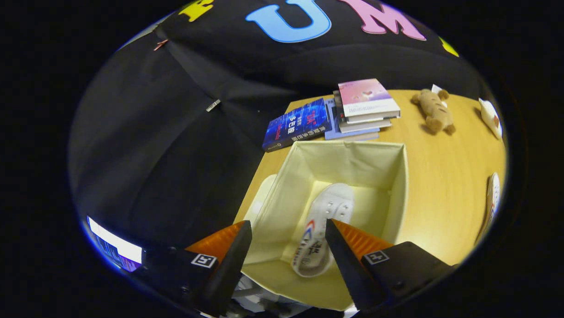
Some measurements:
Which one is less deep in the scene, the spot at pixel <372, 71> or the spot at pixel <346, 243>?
the spot at pixel <346, 243>

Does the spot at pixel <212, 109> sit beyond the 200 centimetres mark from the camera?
no

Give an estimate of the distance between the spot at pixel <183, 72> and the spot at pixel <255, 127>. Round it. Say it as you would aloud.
sixty-eight centimetres

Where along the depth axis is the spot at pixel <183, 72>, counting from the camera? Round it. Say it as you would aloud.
sixty-three centimetres

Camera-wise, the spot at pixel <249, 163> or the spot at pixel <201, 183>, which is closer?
the spot at pixel <201, 183>

